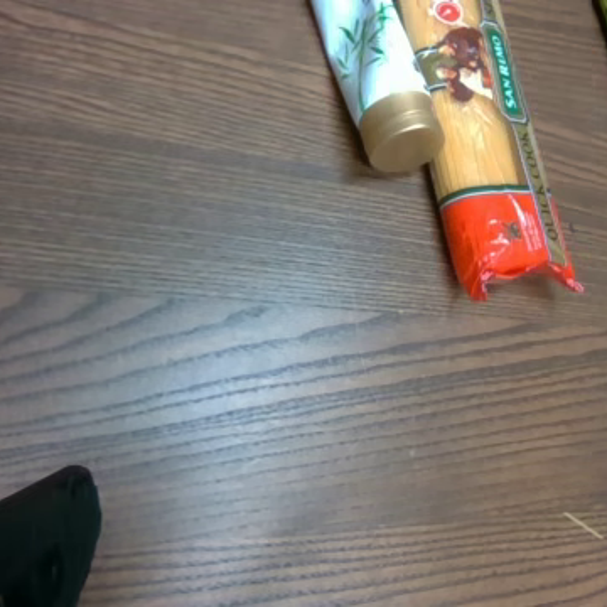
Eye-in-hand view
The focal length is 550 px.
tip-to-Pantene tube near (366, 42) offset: 0.7 centimeters left, 6.9 centimeters up, 29.9 centimeters forward
